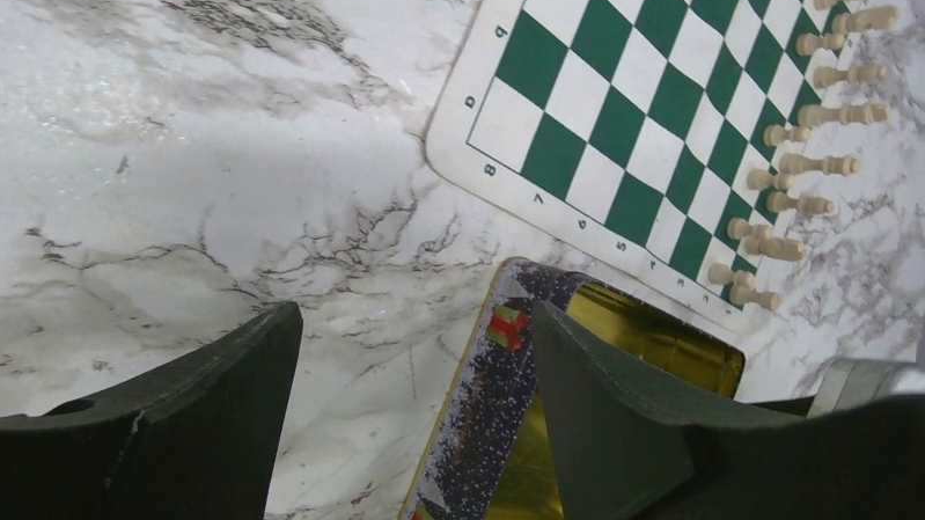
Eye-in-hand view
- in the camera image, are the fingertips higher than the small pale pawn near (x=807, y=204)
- no
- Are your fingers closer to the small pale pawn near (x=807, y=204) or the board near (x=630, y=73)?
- the board
